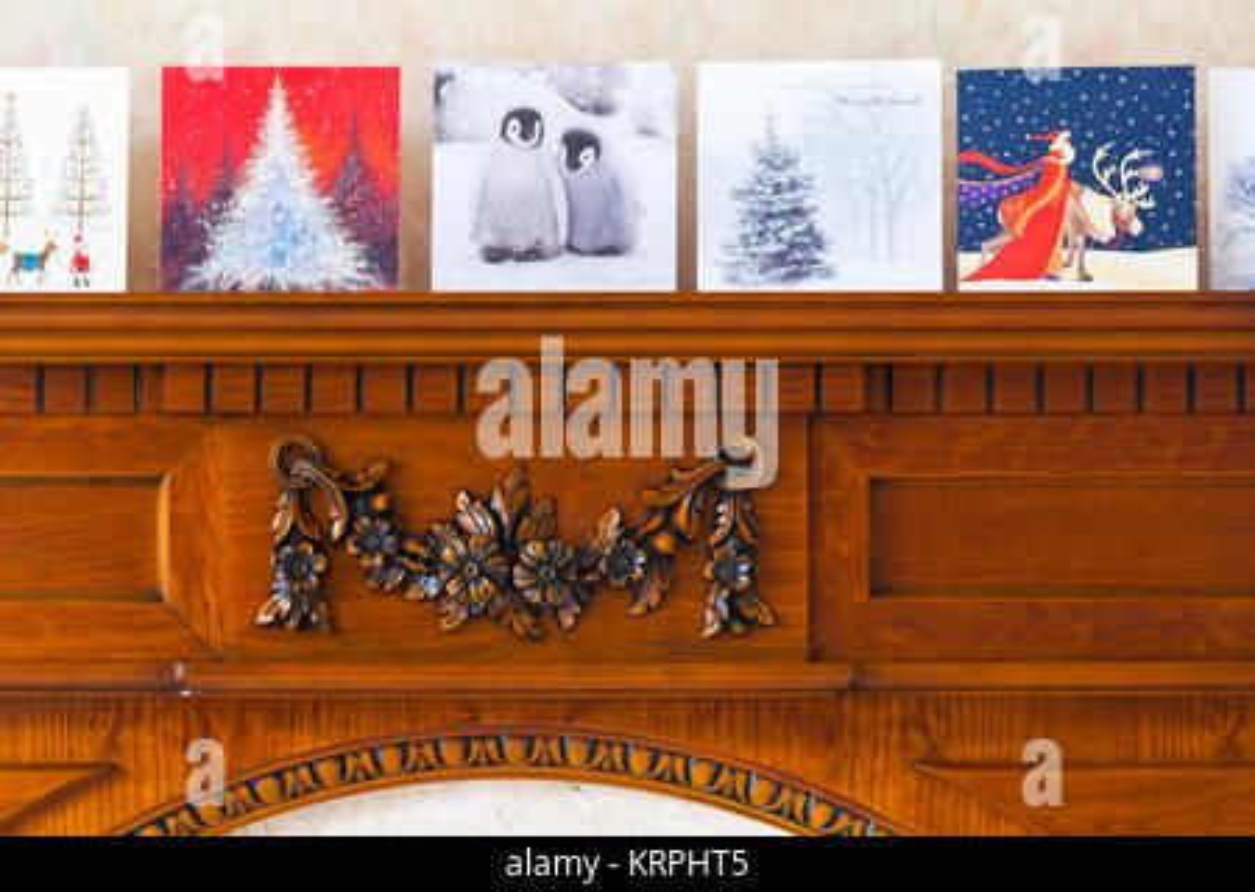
Operator: Does the red christmas card at pixel 280,179 fit in 20 cm of space side to side?
Robot: yes
Operator: What does the snowy winter scene card at pixel 553,177 measure across? No need to be exact.
Robot: 14 cm
Operator: Roughly how long would you say the carved ribbon motif is? No need to be exact.
Robot: 27 cm
Operator: What's the range from the camera to the snowy winter scene card at pixel 553,177? No need to be exact.
Robot: 98 cm
